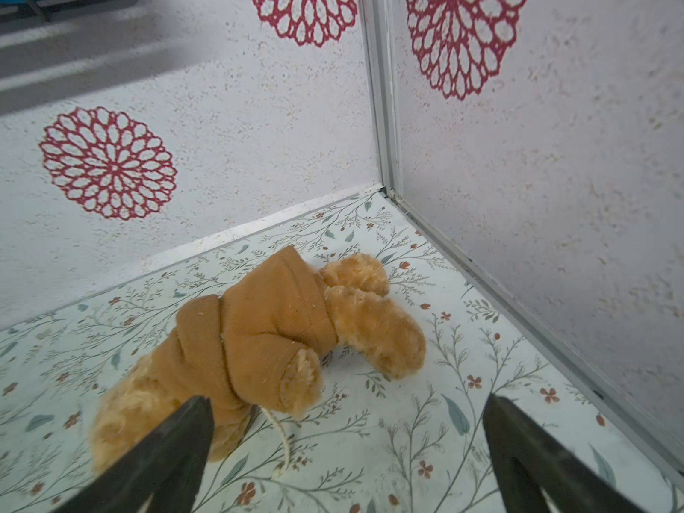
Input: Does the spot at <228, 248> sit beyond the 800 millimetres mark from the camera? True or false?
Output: False
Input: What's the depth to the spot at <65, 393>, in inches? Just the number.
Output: 14.6
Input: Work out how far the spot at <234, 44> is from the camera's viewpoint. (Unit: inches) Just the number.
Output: 17.0
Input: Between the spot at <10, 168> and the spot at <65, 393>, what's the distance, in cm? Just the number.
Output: 31.3
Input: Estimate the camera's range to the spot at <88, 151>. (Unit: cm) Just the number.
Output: 44.3
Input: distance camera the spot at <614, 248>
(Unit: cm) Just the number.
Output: 24.8
